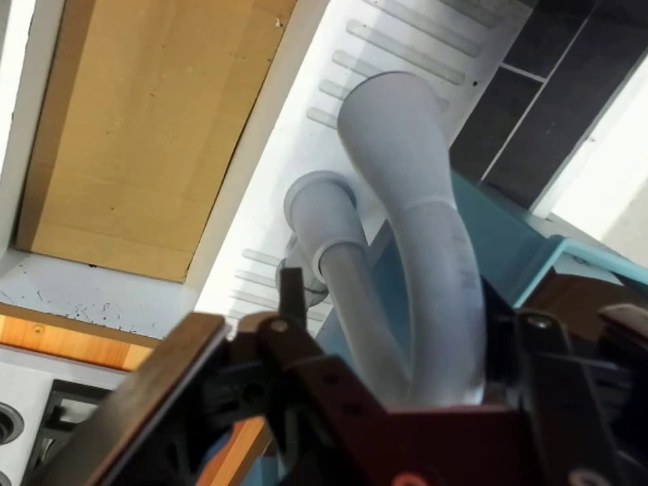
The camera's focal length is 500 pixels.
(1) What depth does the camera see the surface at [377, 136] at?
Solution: Approx. 16.2 cm
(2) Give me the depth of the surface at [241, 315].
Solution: Approx. 39.5 cm
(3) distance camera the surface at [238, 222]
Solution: Approx. 35.2 cm
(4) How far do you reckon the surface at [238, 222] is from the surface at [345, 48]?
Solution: Approx. 13.6 cm
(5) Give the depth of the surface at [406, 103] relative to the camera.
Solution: Approx. 16.4 cm
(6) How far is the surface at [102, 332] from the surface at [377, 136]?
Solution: Approx. 31.3 cm
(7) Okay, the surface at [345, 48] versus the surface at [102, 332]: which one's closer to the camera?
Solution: The surface at [345, 48]
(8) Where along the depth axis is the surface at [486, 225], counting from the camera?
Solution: Approx. 23.0 cm
